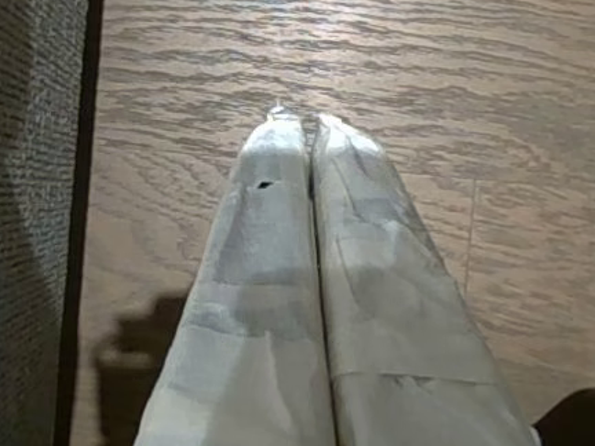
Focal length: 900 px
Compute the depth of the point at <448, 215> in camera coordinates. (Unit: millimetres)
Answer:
612
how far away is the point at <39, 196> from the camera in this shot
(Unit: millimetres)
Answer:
387
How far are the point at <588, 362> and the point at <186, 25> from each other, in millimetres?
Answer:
355
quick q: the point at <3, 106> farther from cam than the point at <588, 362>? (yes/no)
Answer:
No
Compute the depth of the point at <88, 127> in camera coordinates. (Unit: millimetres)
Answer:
597
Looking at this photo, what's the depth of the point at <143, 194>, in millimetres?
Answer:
601
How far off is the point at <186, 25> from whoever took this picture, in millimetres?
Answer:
597
